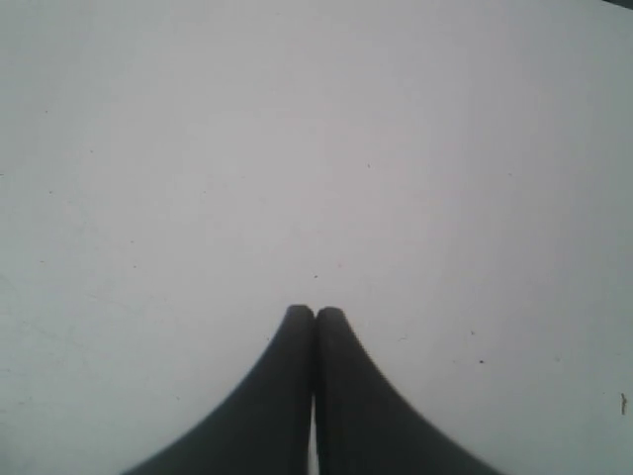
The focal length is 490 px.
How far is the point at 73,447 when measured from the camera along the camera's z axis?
0.28 meters

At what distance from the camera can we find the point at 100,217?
329 millimetres

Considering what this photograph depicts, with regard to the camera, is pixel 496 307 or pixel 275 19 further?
pixel 275 19

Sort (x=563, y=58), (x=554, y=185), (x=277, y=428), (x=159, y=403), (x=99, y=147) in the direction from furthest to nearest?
(x=563, y=58) → (x=554, y=185) → (x=99, y=147) → (x=159, y=403) → (x=277, y=428)

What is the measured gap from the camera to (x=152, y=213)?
0.34 m

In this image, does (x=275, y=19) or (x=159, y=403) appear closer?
(x=159, y=403)

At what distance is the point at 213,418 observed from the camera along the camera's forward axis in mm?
72

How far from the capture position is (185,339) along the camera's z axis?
0.31 m

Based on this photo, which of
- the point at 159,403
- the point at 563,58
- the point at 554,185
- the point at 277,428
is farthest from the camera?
the point at 563,58

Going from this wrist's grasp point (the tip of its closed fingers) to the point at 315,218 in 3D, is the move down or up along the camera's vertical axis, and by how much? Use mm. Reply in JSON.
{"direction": "up", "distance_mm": 29}

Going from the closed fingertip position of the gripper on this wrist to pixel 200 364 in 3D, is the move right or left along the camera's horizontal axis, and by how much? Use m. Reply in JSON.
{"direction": "left", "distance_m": 0.072}

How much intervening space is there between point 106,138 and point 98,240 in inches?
2.97

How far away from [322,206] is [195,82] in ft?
0.45

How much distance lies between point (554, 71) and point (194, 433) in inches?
17.37

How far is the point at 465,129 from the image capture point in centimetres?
38.9

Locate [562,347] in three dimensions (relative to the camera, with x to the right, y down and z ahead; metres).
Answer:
(0.171, 0.093, 0.342)

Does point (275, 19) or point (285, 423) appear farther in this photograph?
point (275, 19)

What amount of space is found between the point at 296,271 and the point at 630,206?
0.881 ft

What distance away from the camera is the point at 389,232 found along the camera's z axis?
0.35 m

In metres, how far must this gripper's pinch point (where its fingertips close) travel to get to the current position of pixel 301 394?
0.04

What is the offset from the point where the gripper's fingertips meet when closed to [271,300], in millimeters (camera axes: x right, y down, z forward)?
(-29, 26, 207)

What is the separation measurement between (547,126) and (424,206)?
0.13 metres

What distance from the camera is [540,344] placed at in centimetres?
34.0

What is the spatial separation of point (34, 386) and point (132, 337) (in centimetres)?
6.0

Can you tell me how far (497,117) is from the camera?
1.301 ft

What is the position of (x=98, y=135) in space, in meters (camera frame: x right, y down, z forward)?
(-0.153, -0.056, 0.348)

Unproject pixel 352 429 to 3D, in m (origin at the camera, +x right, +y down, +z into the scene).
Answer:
(0.005, 0.030, 0.069)
